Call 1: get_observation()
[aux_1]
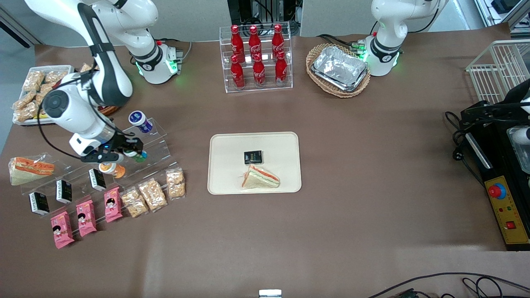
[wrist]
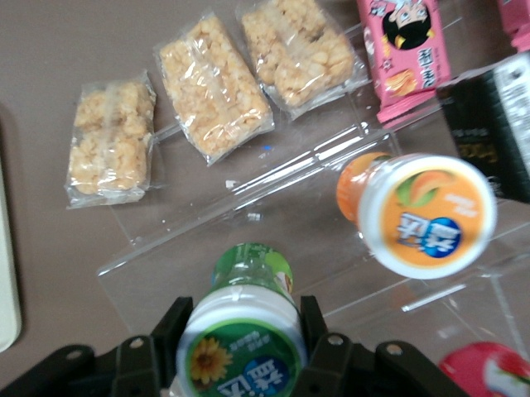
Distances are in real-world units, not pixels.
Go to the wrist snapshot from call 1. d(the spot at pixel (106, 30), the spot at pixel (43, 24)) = 5.9 cm.
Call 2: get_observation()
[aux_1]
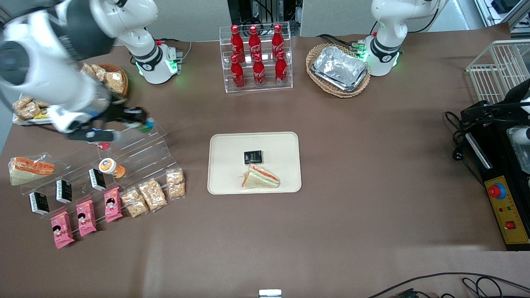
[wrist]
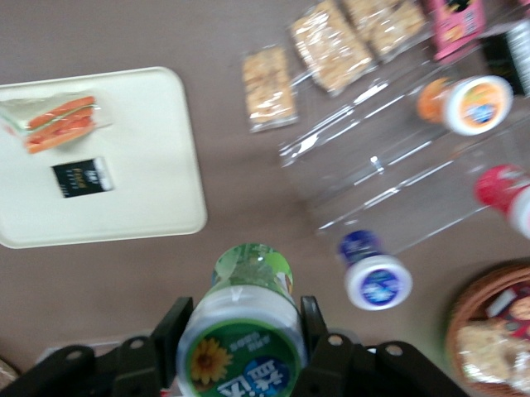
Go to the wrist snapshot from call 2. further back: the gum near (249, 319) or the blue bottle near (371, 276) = The blue bottle.
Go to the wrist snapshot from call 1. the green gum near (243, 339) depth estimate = 12.2 cm.
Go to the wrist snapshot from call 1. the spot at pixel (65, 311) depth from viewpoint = 33.4 cm.
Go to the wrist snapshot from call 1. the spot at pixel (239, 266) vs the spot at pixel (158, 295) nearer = The spot at pixel (239, 266).
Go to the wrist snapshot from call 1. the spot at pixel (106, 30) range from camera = 29.0 cm.
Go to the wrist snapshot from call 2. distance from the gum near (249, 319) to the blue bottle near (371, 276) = 21.6 cm.
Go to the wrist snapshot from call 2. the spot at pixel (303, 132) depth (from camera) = 48.9 cm.
